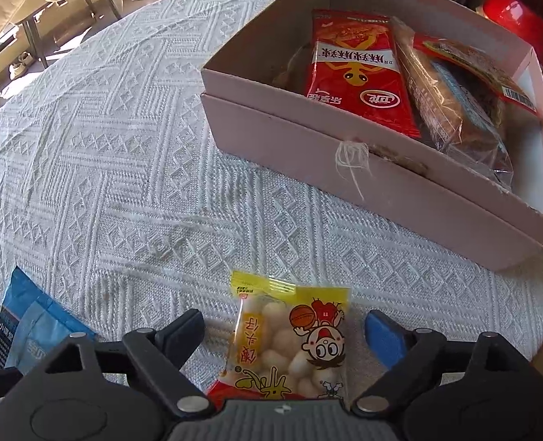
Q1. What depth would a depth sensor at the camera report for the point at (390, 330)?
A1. About 0.105 metres

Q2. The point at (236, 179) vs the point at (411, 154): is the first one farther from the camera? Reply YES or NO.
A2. YES

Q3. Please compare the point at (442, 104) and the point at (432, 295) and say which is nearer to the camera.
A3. The point at (442, 104)

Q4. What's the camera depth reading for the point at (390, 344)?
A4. About 0.102 metres

